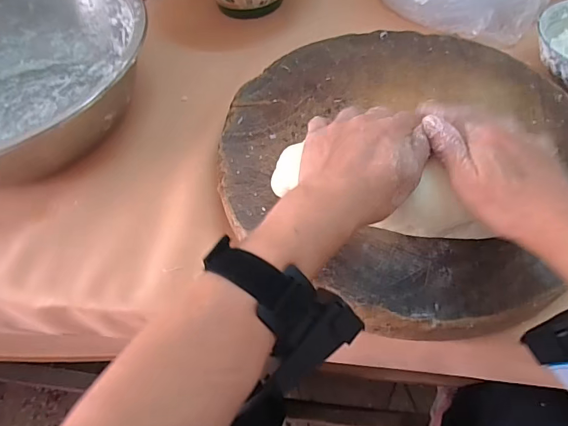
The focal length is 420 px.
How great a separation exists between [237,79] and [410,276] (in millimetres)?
343

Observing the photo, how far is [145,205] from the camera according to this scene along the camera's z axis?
16.97 inches

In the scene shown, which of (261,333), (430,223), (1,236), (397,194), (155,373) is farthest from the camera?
(1,236)

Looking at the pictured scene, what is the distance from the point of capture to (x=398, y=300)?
0.32 m

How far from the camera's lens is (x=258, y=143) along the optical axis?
41.5 centimetres

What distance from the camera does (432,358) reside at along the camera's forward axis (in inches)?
15.04

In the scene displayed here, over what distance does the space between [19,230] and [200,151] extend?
0.20m

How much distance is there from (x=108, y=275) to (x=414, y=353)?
0.29 meters

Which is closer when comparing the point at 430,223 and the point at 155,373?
the point at 155,373

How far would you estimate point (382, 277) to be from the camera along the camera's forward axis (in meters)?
0.33

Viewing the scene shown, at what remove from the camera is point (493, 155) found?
0.880 feet

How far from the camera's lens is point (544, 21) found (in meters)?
0.46

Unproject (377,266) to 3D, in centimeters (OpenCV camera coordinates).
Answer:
(7.4, 4.2, 33.5)

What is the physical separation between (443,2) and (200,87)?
33.0 cm

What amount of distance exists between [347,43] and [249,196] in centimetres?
24.4

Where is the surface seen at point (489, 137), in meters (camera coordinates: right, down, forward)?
(0.139, -0.052, 0.279)

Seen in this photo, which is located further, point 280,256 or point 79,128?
point 79,128

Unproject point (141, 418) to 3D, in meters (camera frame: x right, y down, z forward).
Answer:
(-0.065, 0.094, 0.197)

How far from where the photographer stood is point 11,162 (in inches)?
15.06

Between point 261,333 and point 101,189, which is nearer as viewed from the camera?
point 261,333

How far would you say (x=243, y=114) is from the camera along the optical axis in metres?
0.44

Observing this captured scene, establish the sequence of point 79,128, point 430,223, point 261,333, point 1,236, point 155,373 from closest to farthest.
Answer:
point 155,373 → point 261,333 → point 430,223 → point 79,128 → point 1,236

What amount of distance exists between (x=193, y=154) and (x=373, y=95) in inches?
8.23
